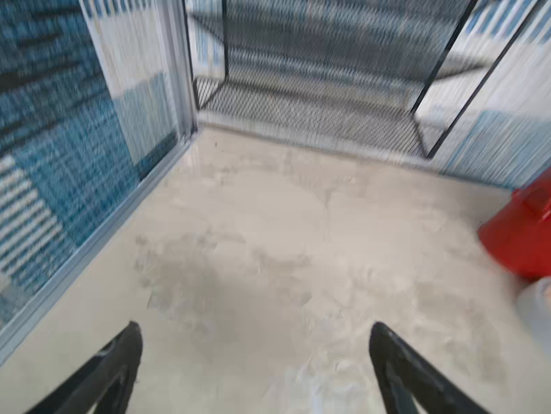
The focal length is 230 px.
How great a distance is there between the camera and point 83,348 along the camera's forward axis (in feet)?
0.634

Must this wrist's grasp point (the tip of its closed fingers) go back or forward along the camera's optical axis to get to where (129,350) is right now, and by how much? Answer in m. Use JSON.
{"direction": "back", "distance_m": 0.018}

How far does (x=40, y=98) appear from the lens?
21.5 cm

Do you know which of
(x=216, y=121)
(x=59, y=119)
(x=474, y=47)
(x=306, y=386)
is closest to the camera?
(x=306, y=386)

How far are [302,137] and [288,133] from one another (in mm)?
27

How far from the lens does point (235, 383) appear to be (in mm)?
195

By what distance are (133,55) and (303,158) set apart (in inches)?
12.02

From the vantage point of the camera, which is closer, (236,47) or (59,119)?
(59,119)

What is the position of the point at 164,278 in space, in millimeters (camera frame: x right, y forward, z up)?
(-122, 244, -73)

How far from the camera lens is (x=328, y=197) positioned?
1.189ft

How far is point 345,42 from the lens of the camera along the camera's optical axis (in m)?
0.362

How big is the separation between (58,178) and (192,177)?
6.45 inches

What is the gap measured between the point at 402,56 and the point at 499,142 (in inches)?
8.50

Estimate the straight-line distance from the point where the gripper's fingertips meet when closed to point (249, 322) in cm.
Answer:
14.6

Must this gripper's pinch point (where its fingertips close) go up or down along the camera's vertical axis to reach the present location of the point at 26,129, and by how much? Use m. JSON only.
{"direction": "up", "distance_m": 0.121}

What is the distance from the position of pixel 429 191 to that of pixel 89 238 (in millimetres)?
525

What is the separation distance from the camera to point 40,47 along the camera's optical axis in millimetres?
205

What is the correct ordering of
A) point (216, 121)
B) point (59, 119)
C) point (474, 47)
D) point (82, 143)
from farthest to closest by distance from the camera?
point (216, 121), point (474, 47), point (82, 143), point (59, 119)

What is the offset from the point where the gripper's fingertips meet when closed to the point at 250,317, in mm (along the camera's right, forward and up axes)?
(-17, 136, -54)

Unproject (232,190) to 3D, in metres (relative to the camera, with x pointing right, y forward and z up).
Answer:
(-0.067, 0.348, 0.024)

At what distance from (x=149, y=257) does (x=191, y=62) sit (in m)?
0.327

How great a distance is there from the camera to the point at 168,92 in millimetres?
415

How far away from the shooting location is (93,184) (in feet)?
0.987

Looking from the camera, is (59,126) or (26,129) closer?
(26,129)

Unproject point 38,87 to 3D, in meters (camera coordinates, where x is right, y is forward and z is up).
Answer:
(-0.243, 0.211, 0.114)

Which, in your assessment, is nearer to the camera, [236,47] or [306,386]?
[306,386]

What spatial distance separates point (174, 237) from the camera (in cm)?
28.0
